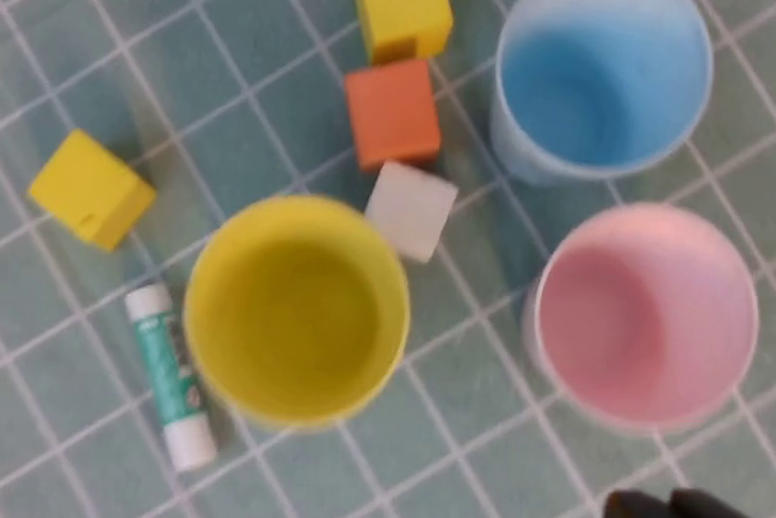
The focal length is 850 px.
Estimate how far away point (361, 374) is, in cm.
33.5
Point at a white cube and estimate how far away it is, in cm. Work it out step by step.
Position in the image: (410, 208)
Edge pixels: (371, 196), (444, 226)
Apparent span = sqrt((444 - 371)^2 + (226 - 196)^2) = 79 px
Actual span ≈ 3.3 cm
Distance from the camera = focal length * actual span / apparent span = 850 * 3.3 / 79 = 35.5 cm
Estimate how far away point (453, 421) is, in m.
0.381
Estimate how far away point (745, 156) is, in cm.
37.9
